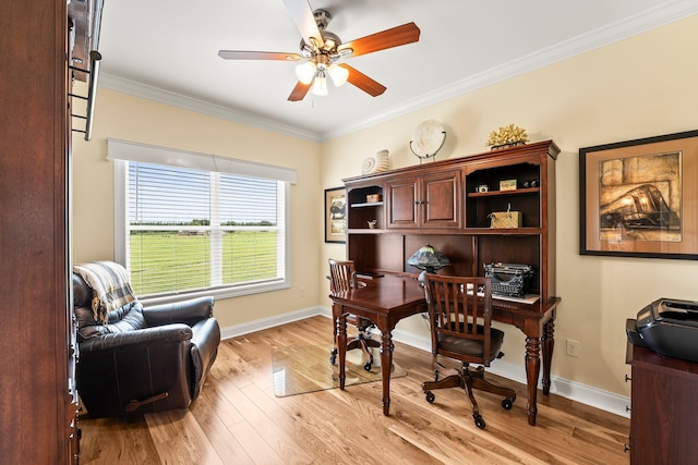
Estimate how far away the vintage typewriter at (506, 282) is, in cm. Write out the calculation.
Edge pixels: (484, 274), (533, 274)
True span ≈ 38.7 cm
Span in the image = 533 − 484 = 49 px
Focal length ≈ 300 px
Depth = focal length × true span ÷ span in the image = 300 × 38.7 ÷ 49 = 236.9 cm
